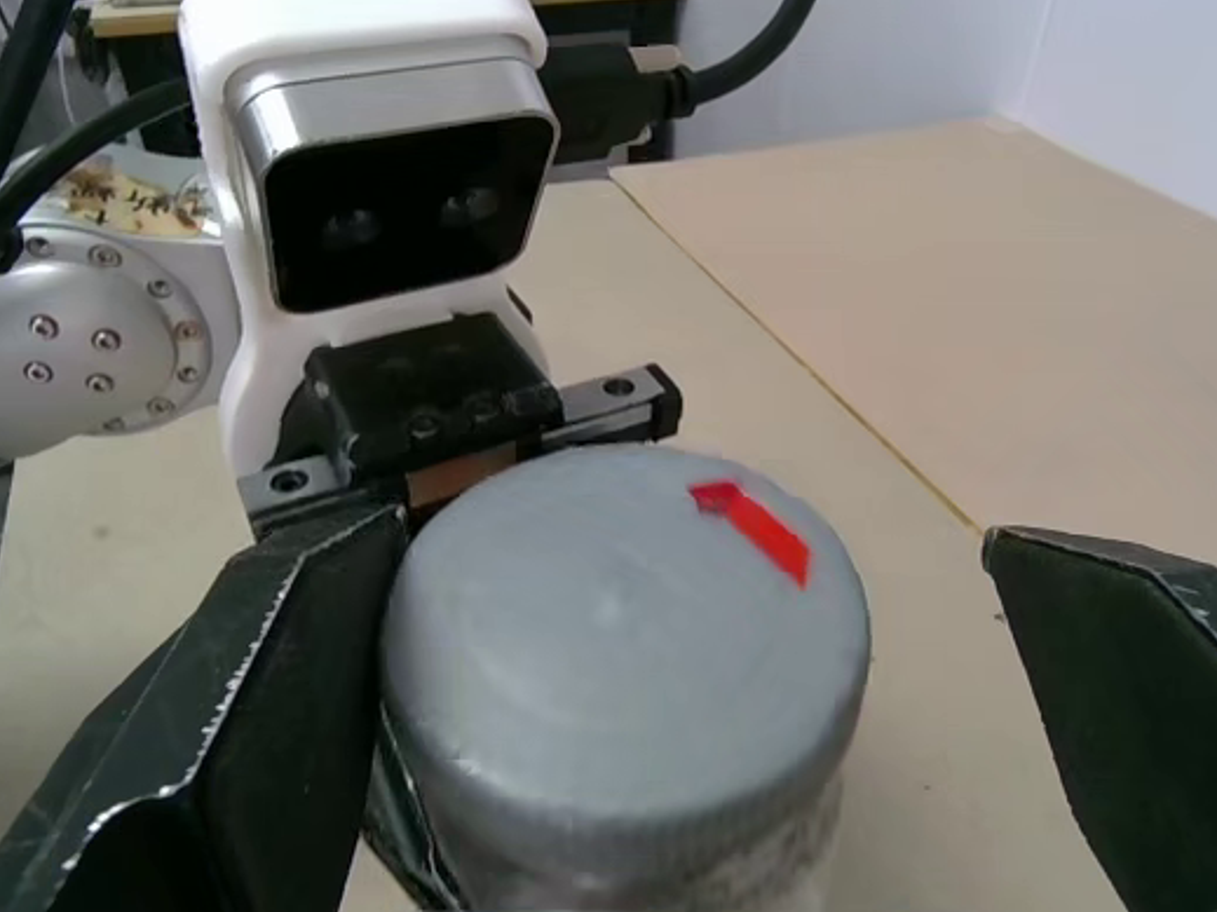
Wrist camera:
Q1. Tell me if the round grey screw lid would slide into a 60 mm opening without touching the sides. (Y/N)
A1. Y

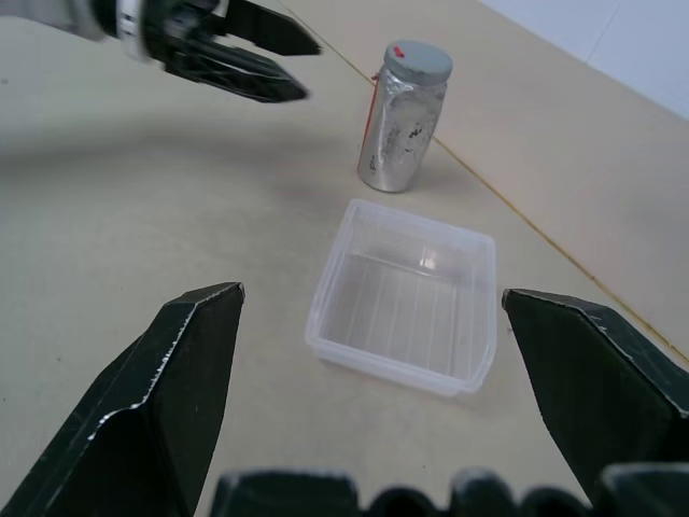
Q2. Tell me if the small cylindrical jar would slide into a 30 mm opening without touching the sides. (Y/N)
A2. N

